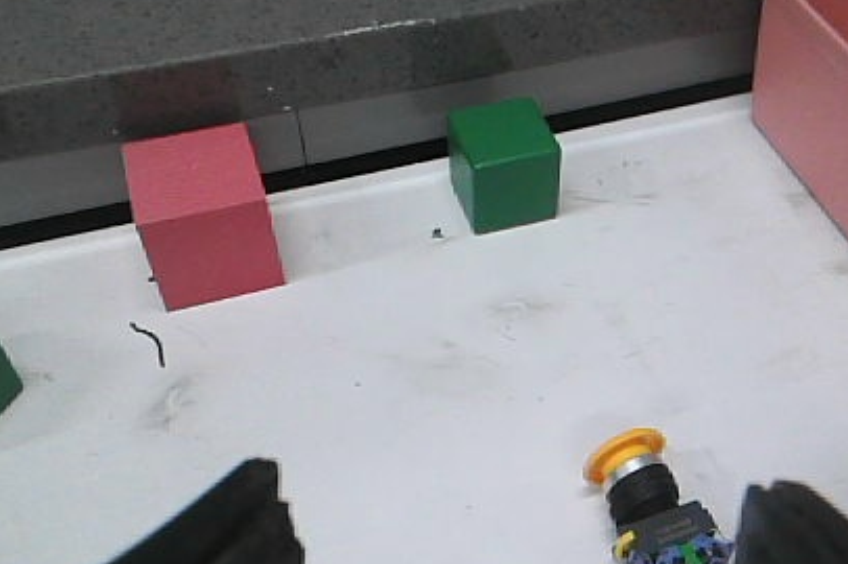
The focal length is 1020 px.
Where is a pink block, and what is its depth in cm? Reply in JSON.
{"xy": [195, 186], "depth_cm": 48.3}
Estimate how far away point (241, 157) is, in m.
0.50
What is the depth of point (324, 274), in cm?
53.2
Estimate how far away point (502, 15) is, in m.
0.53
